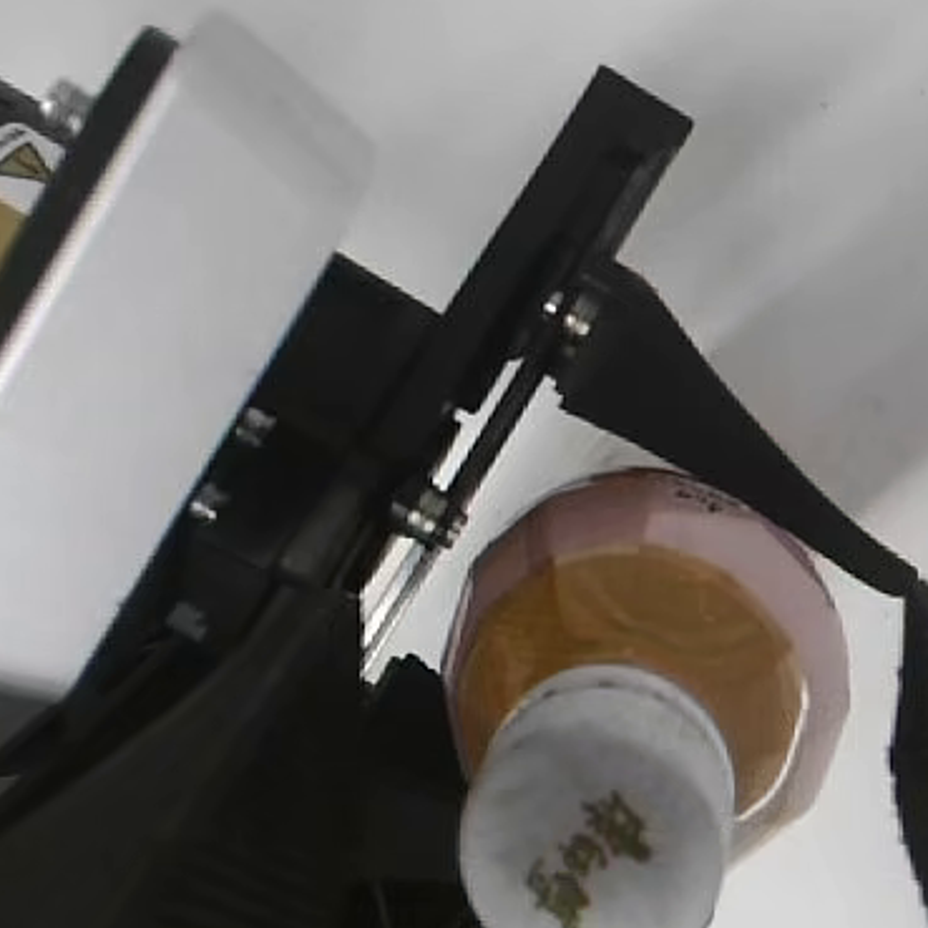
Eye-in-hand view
Input: Up or down: which image direction moves the gripper away from the bottle?
Output: up
Input: In the wrist camera's frame, what's the left/right, up/down and forward/back translation from the cap @ column 597, row 826 to the bottle @ column 692, row 745? Roughly is fine.
Output: right 1 centimeter, up 1 centimeter, forward 0 centimeters
